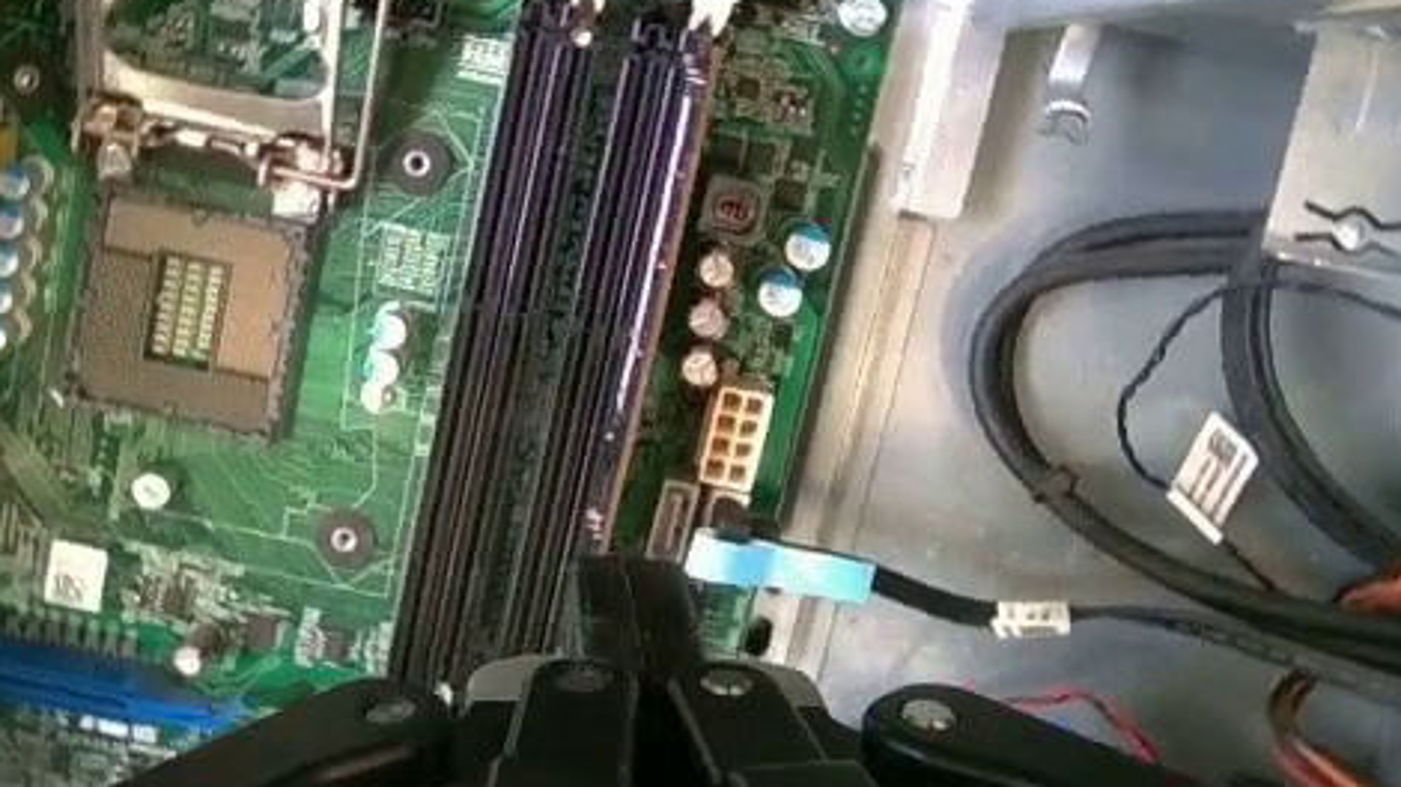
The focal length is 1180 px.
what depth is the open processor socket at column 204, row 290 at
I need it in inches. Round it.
Estimated at 9 inches.
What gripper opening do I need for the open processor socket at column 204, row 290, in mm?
About 40 millimetres, judging by the image.
